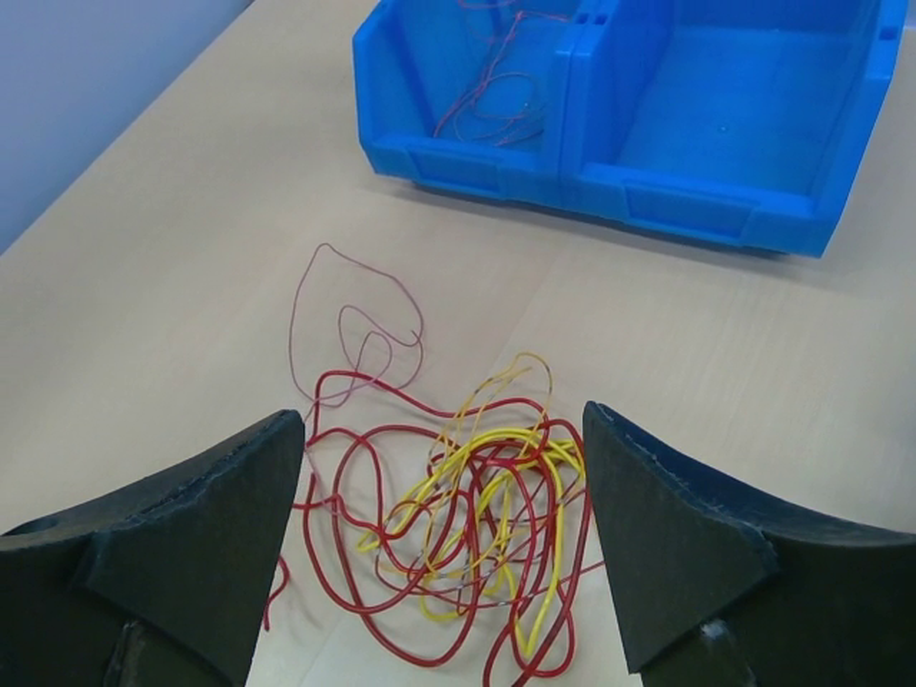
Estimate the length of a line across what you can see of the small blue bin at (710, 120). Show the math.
True size ≈ 29.8 cm
Opposite edges: (359, 128), (872, 128)
Size in the image = 872 − 359 = 513 px
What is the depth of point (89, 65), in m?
0.59
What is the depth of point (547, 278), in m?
0.38
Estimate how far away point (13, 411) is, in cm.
43.4
